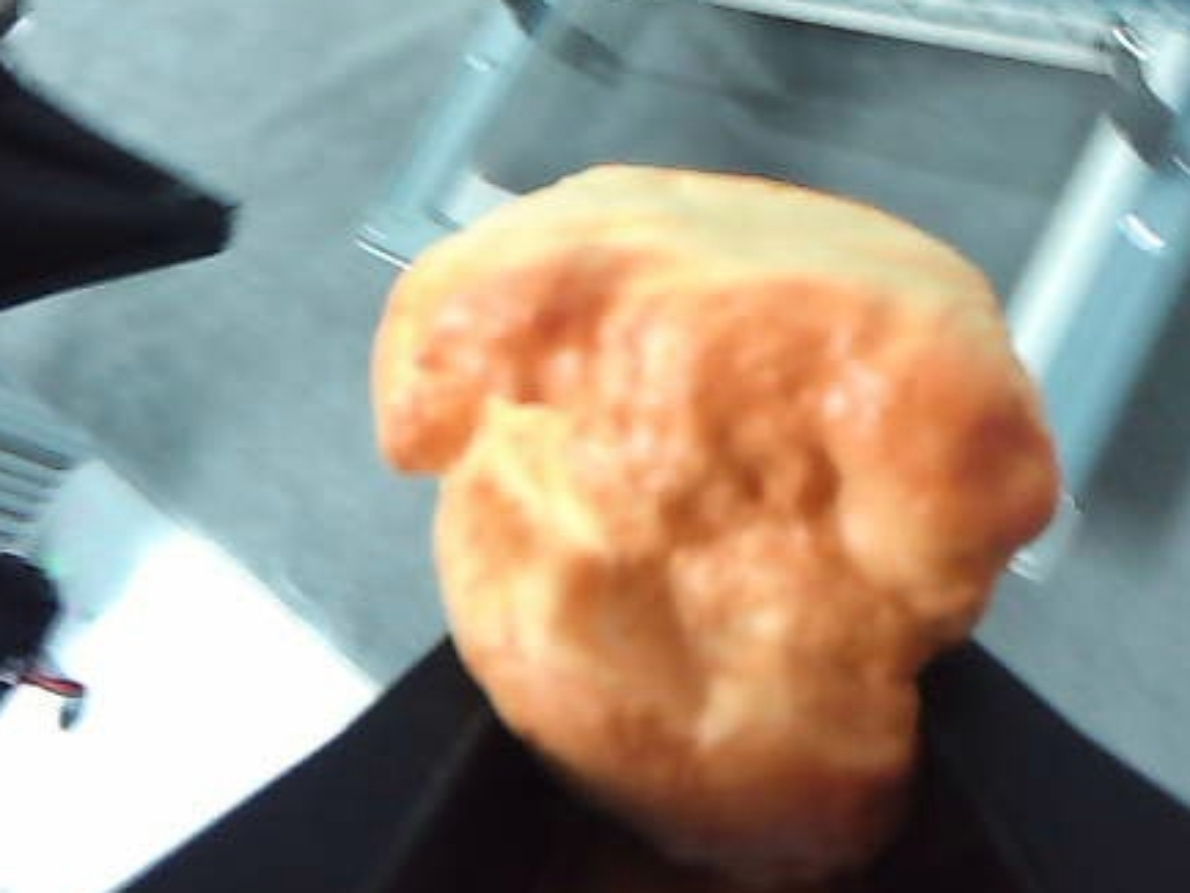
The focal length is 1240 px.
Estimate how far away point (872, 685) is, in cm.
8.1
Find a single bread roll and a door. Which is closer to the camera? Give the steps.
Single bread roll: pixel (715, 504), depth ≈ 7.9 cm
Door: pixel (1144, 226), depth ≈ 31.6 cm
Compare the depths: 7.9 < 31.6
Closer: single bread roll
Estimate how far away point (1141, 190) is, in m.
0.320
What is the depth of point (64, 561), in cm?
54.4
